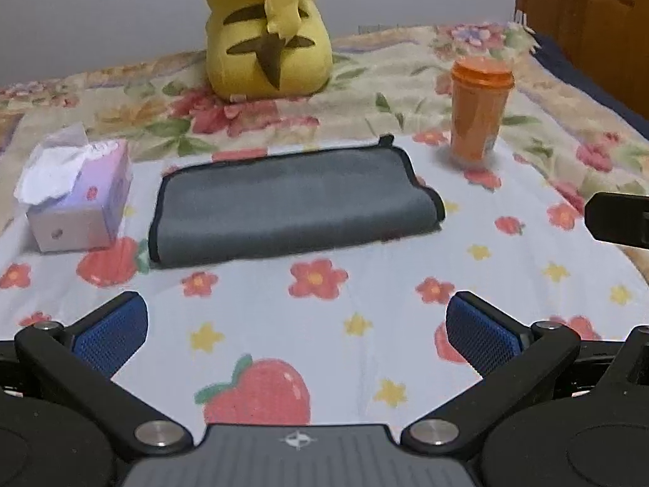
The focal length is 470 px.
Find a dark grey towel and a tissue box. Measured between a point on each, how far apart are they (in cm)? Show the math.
Dark grey towel: pixel (339, 197), depth ≈ 49.6 cm
Tissue box: pixel (85, 219), depth ≈ 42.6 cm
Gap in the image plane ≈ 25.5 cm
Depth gap = 49.6 - 42.6 = 7.0 cm
Total distance = sqrt(gap in the image plane^2 + depth gap^2) = sqrt(25.5^2 + 7.0^2) = 26.4 cm
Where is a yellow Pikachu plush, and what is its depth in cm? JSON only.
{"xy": [266, 33], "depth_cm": 72.2}
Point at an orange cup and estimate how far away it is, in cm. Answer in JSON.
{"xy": [481, 81], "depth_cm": 49.3}
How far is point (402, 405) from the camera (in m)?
0.294
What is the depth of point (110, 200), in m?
0.453
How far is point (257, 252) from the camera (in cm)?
43.4
